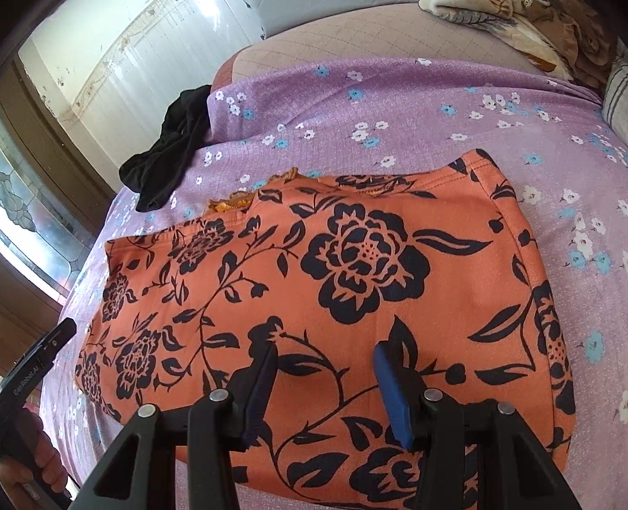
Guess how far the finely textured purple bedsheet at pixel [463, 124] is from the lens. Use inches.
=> around 10.4 in
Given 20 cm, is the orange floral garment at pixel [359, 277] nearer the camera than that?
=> yes
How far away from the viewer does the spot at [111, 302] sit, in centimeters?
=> around 26.4 cm
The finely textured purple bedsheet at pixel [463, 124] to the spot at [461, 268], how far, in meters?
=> around 0.255 m
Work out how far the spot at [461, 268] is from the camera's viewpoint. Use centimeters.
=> around 12.8 cm
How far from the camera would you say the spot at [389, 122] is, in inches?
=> around 12.2 in
